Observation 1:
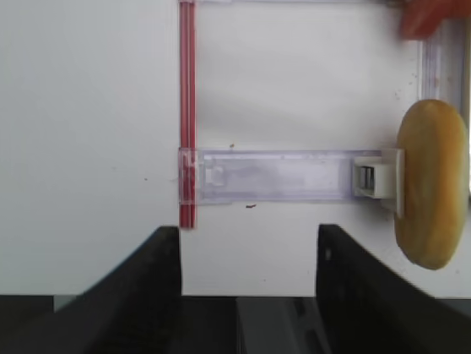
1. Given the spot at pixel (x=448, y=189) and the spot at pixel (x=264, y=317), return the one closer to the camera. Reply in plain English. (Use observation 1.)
I'd say the spot at pixel (x=448, y=189).
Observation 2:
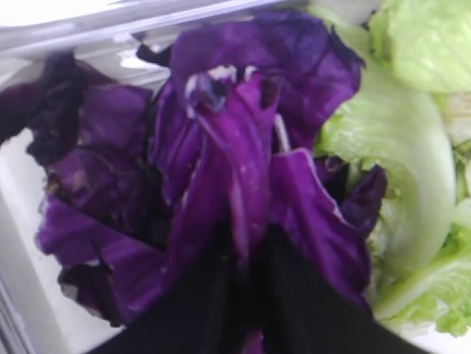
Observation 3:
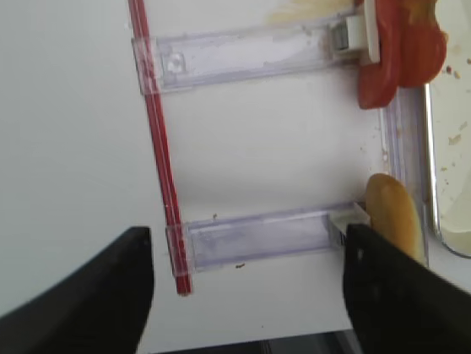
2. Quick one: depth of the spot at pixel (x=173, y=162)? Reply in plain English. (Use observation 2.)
Roughly 111 millimeters from the viewpoint.
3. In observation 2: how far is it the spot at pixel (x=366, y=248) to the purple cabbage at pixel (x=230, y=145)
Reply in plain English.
I'd say 51 millimeters.
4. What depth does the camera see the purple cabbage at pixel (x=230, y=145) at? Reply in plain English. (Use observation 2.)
102 millimeters or so.
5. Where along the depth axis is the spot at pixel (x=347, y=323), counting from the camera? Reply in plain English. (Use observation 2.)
I'd estimate 69 millimeters.
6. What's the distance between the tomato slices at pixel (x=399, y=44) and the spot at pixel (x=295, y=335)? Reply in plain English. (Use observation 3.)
~227 millimeters
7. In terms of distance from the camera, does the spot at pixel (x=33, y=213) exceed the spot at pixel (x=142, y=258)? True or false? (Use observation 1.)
true
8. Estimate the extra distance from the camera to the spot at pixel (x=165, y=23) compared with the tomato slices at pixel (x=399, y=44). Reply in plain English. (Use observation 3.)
The spot at pixel (x=165, y=23) sits 44 millimeters further back.
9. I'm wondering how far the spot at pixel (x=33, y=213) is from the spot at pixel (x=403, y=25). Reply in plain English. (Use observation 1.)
My estimate is 280 millimeters.
